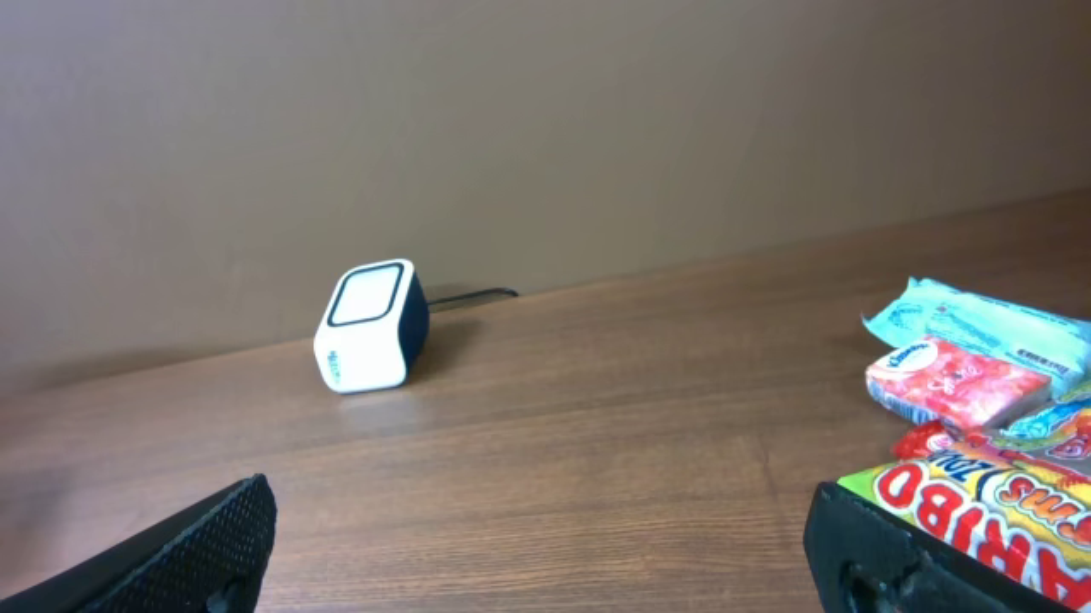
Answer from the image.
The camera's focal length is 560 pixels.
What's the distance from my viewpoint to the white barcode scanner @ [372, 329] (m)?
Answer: roughly 0.514 metres
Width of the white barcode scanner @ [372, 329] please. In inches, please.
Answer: roughly 4.4 inches
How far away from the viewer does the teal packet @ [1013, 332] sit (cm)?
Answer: roughly 34.2 centimetres
